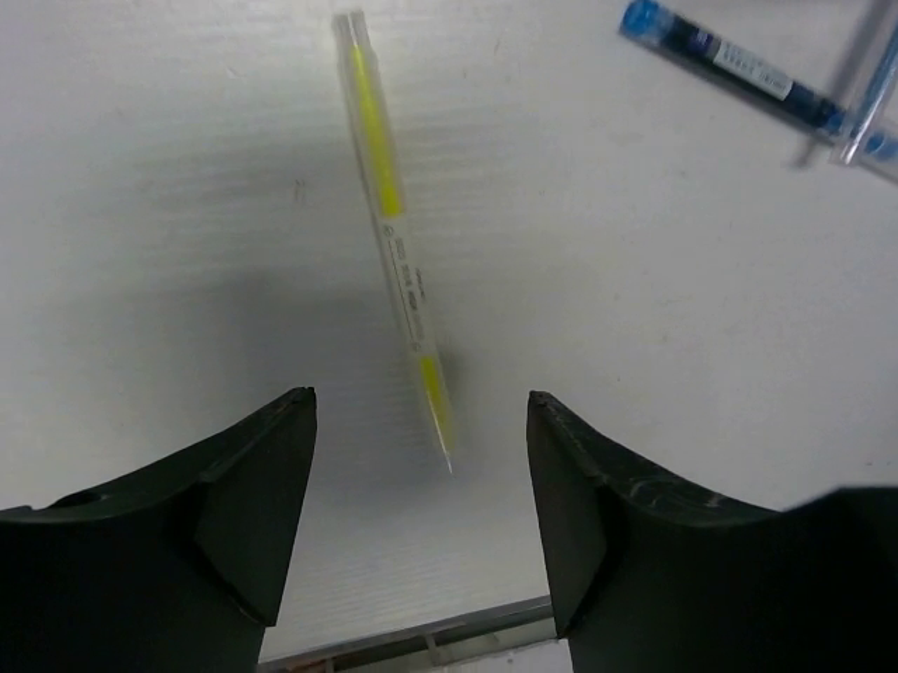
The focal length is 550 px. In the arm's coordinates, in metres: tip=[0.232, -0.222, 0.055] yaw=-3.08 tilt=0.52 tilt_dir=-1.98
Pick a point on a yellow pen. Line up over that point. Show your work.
Yellow pen: at (393, 239)
Where the gripper would land: (392, 340)
Error right in the picture ≈ 0.001 m
Error up in the picture ≈ 0.035 m
Picture right, in the arm's axes = (cos(yaw), sin(yaw)) = (cos(-3.08), sin(-3.08)) = (-0.998, -0.062)
Picture up, in the arm's axes = (-sin(yaw), cos(yaw)) = (0.062, -0.998)
Move = error right · picture right + error up · picture up = 0.001 · (-0.998, -0.062) + 0.035 · (0.062, -0.998) = (0.001, -0.035) m
Goal = tip + move = (0.232, -0.222) + (0.001, -0.035) = (0.233, -0.257) m
Length of the move = √(0.001² + (-0.035)²) = 0.035 m
Lined up already (within 0.02 m)? 0.035 ≥ 0.02, so no
